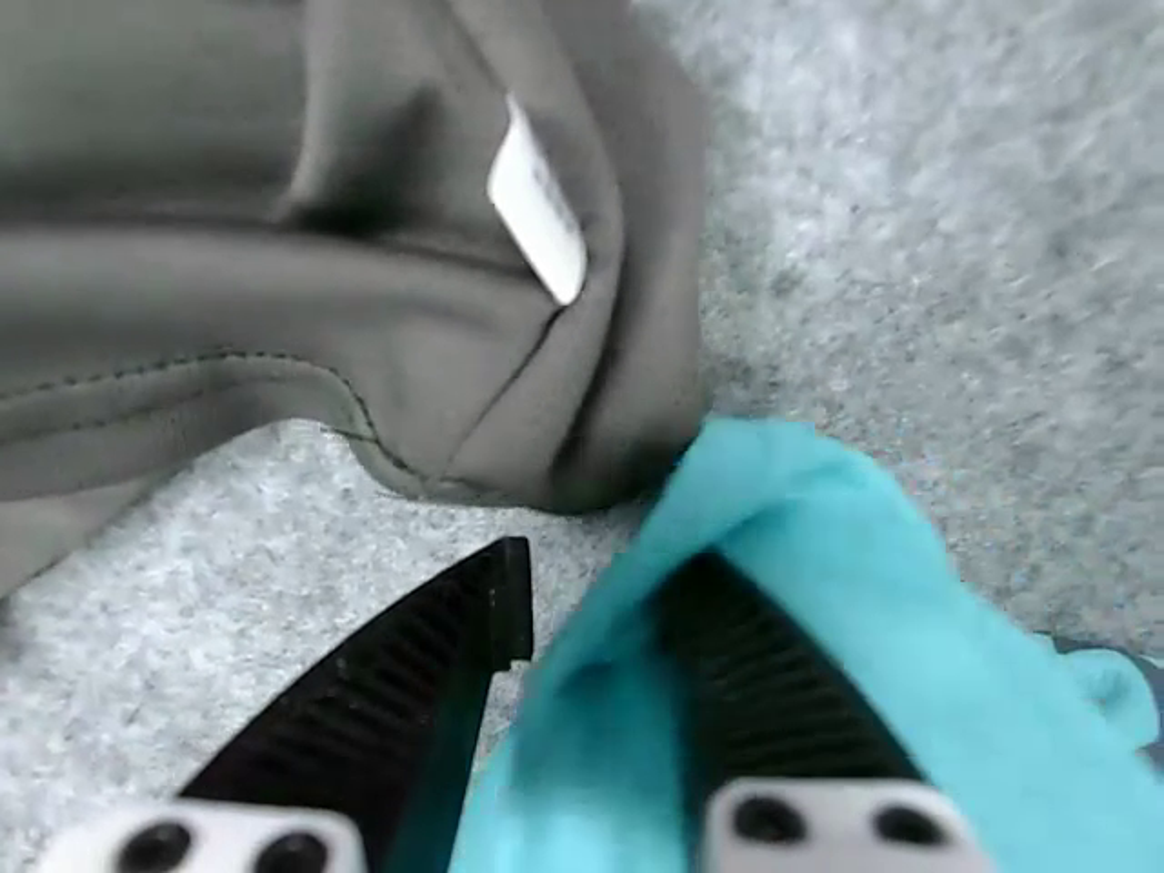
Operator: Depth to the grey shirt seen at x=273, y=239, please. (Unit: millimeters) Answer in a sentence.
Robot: The camera sees the grey shirt seen at x=273, y=239 at a depth of 82 mm.
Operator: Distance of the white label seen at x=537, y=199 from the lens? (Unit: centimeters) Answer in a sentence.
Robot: In camera coordinates, the white label seen at x=537, y=199 has a depth of 7.6 cm.
